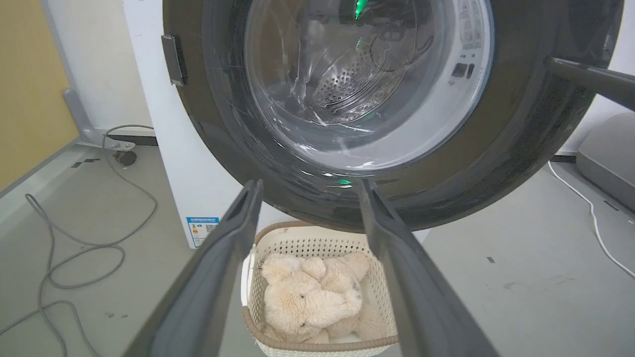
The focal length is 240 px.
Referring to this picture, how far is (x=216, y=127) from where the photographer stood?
35.7 cm

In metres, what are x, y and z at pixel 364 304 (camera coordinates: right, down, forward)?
(0.098, 0.265, 0.488)

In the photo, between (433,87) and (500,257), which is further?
(500,257)

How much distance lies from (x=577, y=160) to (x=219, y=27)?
5.418 feet

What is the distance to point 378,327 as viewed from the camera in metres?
0.46

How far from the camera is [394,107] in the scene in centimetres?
44.3

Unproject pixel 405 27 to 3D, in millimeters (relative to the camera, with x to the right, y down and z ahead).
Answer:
(140, -229, 374)

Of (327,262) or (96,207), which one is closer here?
(327,262)

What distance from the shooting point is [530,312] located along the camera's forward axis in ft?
1.85

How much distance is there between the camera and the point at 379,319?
1.562 feet

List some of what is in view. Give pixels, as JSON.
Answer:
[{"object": "white cable", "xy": [595, 219]}, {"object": "door", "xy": [496, 163]}, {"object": "steel drum", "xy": [342, 84]}]

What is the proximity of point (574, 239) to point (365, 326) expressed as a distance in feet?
2.77

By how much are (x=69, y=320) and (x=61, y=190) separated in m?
0.47

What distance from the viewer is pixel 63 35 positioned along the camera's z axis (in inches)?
27.99

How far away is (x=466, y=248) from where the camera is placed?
0.71 m

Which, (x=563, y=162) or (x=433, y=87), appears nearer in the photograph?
(x=433, y=87)

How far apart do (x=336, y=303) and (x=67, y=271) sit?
2.009 feet

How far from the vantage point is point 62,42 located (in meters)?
0.72
